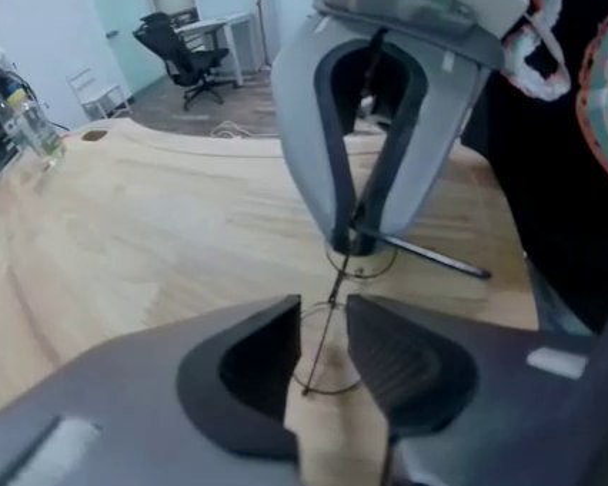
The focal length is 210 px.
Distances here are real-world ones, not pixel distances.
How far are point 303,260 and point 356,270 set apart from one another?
1.43 inches

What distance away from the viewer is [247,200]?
7.13 inches

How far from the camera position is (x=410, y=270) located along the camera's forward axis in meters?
0.137

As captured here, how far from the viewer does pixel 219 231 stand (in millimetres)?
168

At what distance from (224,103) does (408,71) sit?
8.455 feet

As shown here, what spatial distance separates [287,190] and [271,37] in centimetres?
320.8

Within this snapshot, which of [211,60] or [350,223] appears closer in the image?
[350,223]

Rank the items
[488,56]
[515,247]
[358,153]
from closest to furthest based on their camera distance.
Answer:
[488,56] < [515,247] < [358,153]

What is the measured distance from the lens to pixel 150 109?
222.1cm

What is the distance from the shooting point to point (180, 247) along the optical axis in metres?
0.164

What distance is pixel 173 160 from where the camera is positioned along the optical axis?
0.736ft

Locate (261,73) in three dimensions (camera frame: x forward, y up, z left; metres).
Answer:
(2.385, 2.331, 0.641)

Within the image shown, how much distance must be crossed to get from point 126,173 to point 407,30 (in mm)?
326

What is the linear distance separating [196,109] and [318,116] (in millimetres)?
2701

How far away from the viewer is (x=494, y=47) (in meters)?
0.063

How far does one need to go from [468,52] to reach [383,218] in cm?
10.9

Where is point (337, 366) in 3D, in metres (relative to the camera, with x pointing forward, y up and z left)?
(0.117, -0.070, -0.018)

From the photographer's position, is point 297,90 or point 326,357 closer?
point 297,90

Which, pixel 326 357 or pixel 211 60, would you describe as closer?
pixel 326 357

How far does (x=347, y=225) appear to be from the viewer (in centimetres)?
8.3

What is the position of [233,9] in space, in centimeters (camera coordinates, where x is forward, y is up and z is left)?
(168.0, 290.5, 100.3)

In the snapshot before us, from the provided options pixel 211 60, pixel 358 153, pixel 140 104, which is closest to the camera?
pixel 358 153

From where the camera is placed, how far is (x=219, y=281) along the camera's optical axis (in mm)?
148
